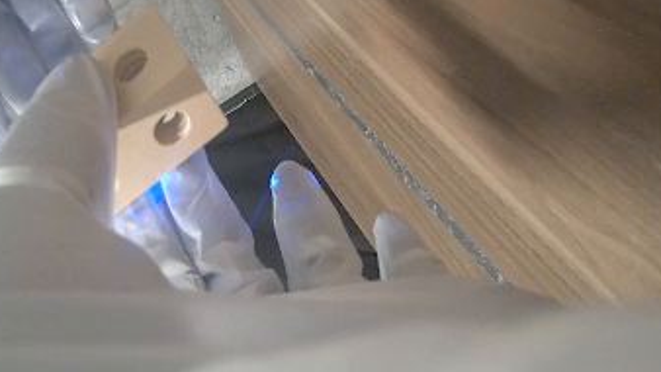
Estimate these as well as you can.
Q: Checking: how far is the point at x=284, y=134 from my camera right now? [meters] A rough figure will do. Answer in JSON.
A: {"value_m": 0.76}
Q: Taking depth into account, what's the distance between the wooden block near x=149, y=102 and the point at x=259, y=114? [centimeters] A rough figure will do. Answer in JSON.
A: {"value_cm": 69}
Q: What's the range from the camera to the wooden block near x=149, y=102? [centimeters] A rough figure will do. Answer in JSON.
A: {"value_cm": 13}
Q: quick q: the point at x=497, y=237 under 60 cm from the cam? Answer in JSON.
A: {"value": true}
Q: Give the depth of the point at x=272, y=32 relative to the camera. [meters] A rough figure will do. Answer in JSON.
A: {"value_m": 0.51}
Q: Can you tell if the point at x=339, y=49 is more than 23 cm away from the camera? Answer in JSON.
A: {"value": true}
